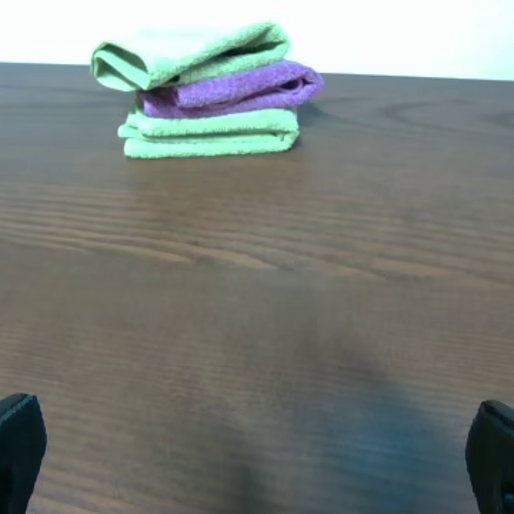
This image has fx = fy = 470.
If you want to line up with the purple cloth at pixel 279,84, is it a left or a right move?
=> right
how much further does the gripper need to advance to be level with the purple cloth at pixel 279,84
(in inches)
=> 14.5
